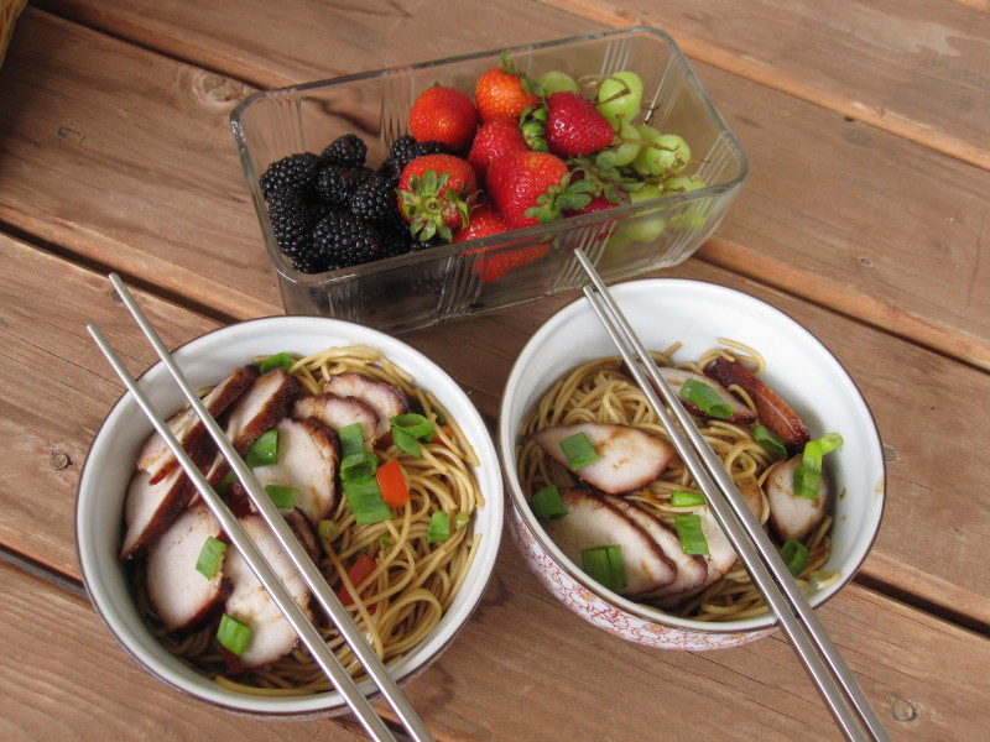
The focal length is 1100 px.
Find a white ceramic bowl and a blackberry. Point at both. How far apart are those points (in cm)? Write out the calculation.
White ceramic bowl: pixel (168, 398), depth ~ 41.9 cm
Blackberry: pixel (345, 240), depth ~ 44.0 cm
Gap in the image plane ~ 9.0 cm
Depth gap = 44.0 - 41.9 = 2.1 cm
Distance = sqrt(gap in the image plane**2 + depth gap**2) = sqrt(9.0**2 + 2.1**2) = 9.2 cm
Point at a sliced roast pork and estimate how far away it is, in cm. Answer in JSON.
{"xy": [260, 600], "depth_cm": 38.8}
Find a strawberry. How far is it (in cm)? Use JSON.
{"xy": [535, 188], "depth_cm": 46.1}
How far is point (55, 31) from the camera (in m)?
0.551
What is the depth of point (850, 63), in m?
0.630
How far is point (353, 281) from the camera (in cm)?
43.7
